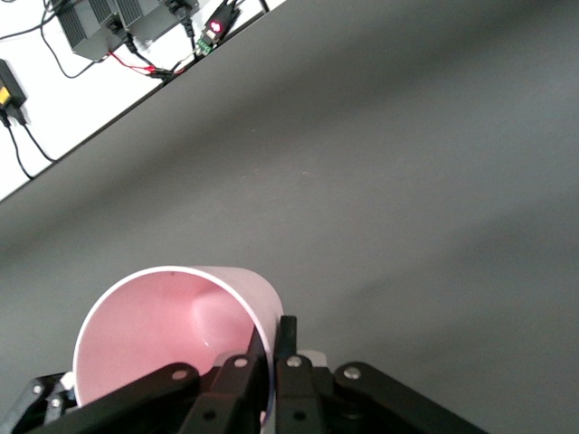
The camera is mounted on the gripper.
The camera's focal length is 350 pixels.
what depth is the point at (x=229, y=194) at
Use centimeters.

56.8cm

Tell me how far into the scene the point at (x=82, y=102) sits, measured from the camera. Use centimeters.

64.6cm

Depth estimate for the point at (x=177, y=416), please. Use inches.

4.2in

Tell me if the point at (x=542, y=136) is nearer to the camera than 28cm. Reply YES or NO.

NO

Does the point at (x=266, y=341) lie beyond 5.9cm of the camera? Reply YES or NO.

YES

